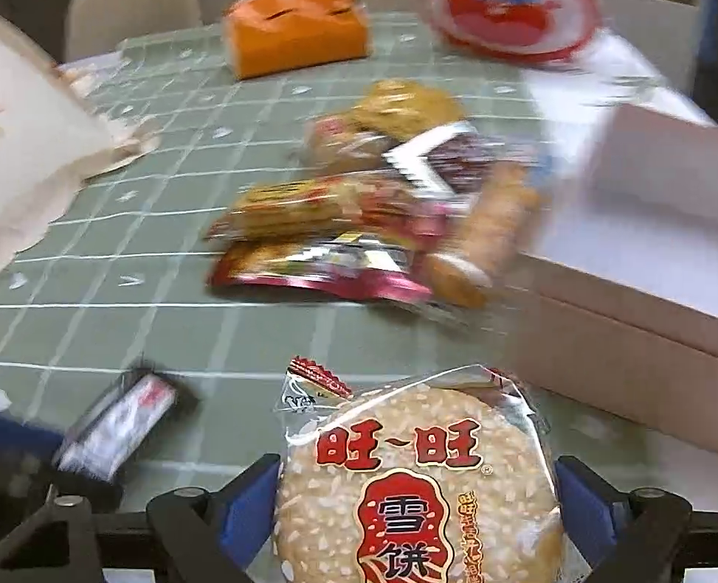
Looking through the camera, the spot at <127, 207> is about 387 millimetres away.
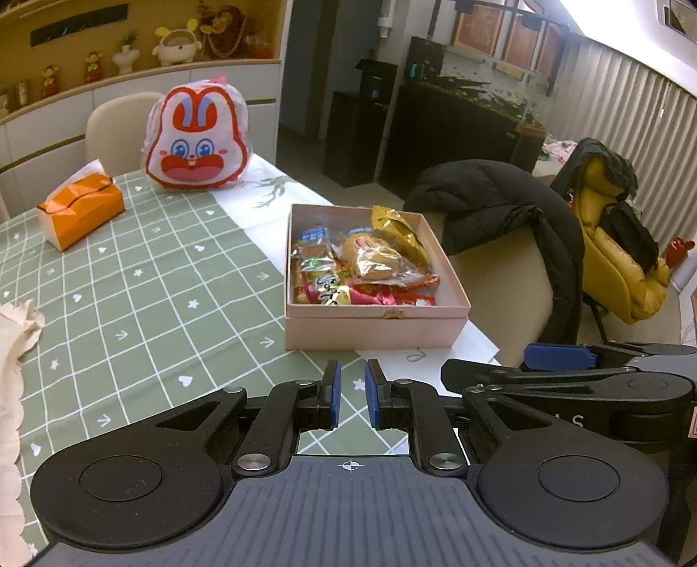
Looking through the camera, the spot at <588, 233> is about 1443 millimetres away.
